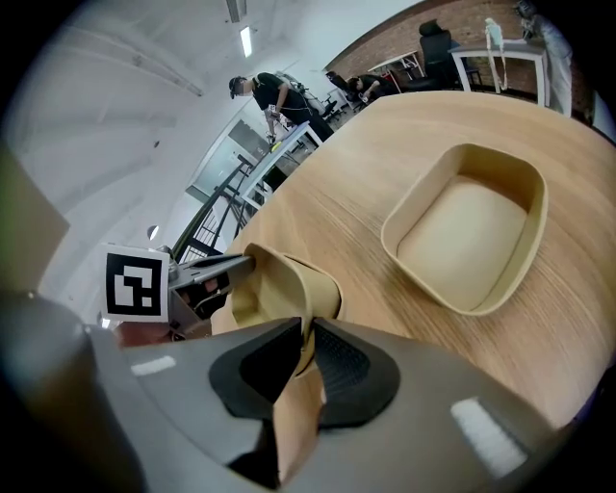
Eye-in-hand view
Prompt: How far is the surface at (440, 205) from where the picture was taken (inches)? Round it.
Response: 5 in

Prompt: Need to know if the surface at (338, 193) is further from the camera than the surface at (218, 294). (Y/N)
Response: Y

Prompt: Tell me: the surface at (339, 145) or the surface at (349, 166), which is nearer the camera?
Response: the surface at (349, 166)

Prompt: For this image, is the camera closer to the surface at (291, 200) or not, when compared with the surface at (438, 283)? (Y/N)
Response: N

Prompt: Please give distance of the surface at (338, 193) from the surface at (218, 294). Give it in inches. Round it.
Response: 10 in

